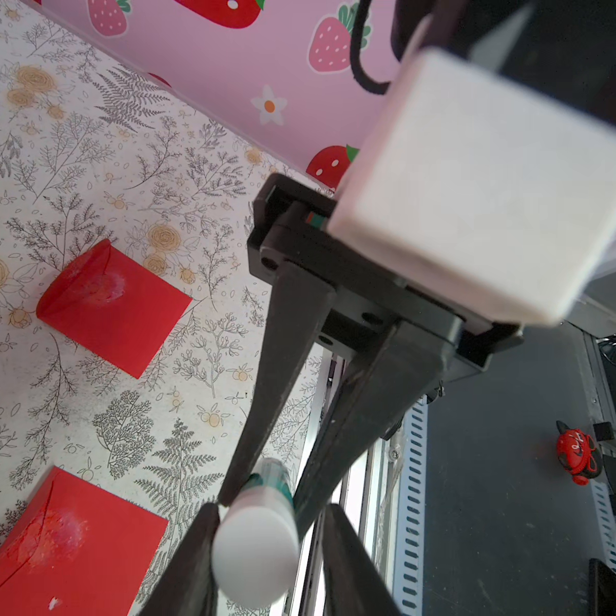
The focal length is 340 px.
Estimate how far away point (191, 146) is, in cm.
49.9
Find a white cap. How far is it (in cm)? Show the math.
Location: (253, 555)
Edge pixels: (212, 547), (299, 547)
Span in the image = 299 - 212 = 87 px
Actual span: about 2.0 cm
Depth = focal length * actual span / span in the image = 340 * 2.0 / 87 = 7.8 cm
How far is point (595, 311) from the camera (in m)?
0.679
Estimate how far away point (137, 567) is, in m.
0.288
